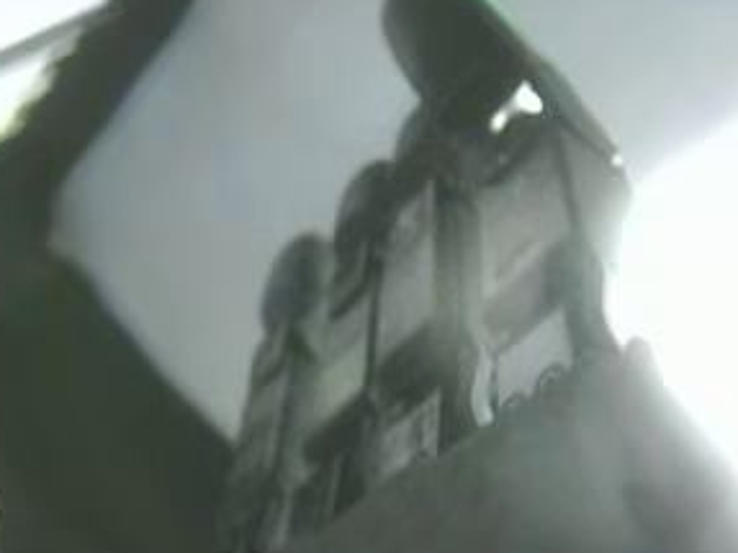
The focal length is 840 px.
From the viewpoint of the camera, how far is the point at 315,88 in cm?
39.7

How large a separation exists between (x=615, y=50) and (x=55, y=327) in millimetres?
447

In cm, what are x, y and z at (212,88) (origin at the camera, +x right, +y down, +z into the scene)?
(-7.8, -9.2, 42.9)

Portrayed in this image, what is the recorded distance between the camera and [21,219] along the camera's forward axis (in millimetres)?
577

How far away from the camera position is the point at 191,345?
21.73 inches

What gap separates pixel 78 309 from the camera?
0.614m

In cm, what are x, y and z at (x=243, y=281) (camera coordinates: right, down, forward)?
(-7.3, 0.3, 49.0)

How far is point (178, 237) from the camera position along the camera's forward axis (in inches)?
19.66

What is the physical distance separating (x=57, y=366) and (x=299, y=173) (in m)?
0.297

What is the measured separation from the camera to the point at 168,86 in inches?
17.41

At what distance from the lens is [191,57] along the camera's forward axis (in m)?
0.425

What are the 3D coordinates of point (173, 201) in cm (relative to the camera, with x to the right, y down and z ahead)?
(-11.2, -4.2, 48.6)

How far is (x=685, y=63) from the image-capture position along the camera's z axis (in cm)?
32.1

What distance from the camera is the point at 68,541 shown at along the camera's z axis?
1.964ft

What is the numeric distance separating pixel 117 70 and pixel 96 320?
0.216 meters
